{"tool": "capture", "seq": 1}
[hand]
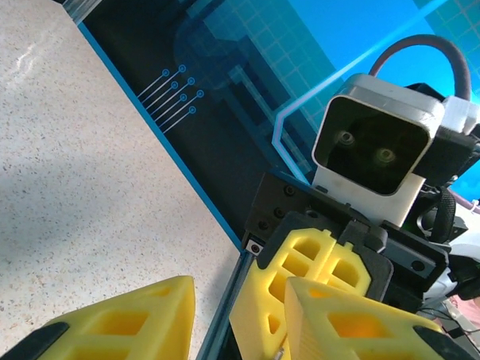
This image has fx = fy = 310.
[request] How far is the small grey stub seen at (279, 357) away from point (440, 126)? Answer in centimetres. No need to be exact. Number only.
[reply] 11
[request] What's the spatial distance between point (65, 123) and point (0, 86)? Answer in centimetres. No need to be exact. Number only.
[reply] 9
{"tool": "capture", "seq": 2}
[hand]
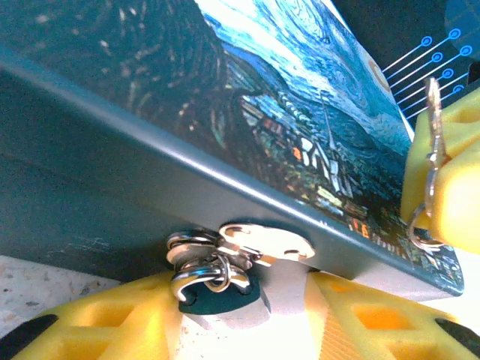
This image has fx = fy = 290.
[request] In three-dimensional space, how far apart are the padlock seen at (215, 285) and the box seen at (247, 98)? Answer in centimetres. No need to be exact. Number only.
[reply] 5
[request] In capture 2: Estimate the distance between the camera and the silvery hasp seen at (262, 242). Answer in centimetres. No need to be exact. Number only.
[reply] 6
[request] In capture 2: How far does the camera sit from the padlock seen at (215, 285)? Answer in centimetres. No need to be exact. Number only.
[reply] 7
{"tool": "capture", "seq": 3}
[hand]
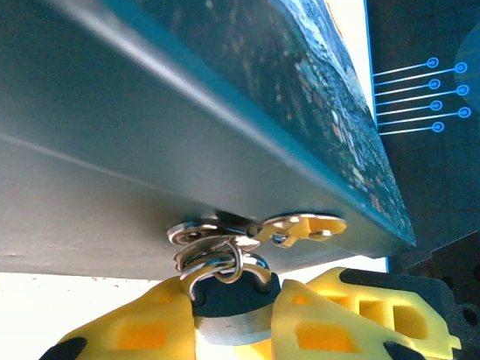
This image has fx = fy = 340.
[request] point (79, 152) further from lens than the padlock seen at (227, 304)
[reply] no
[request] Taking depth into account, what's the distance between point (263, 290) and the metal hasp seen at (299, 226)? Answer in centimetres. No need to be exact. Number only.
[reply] 2
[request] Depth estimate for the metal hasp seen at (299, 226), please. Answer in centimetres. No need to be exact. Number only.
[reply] 7
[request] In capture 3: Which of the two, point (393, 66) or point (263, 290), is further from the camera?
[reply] point (393, 66)
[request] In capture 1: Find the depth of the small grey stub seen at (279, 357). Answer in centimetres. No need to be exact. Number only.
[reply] 10
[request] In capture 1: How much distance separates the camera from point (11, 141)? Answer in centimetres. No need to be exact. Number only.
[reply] 36
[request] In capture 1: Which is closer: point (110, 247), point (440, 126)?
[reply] point (440, 126)
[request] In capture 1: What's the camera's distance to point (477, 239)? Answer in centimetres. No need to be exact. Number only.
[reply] 34
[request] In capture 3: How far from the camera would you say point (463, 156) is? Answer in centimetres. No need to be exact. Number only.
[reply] 58
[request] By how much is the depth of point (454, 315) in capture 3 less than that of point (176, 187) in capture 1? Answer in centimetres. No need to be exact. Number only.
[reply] 54
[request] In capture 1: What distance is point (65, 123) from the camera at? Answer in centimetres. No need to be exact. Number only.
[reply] 46
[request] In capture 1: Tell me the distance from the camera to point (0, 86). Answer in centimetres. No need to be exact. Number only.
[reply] 39
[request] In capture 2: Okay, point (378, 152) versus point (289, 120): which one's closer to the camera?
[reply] point (289, 120)
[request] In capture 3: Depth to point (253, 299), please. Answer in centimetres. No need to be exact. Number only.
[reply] 8
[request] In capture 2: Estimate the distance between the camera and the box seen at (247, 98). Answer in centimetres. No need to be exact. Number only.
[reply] 6
